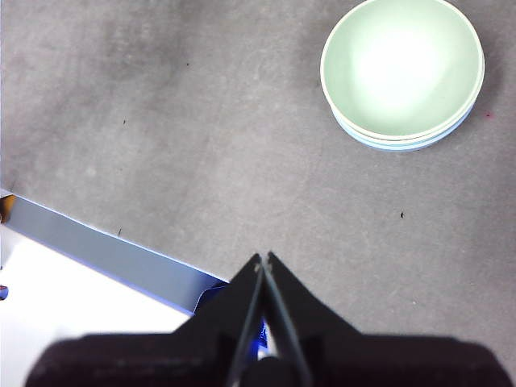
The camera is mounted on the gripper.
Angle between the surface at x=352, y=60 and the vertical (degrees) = 29
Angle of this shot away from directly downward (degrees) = 23
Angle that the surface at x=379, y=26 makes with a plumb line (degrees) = 23
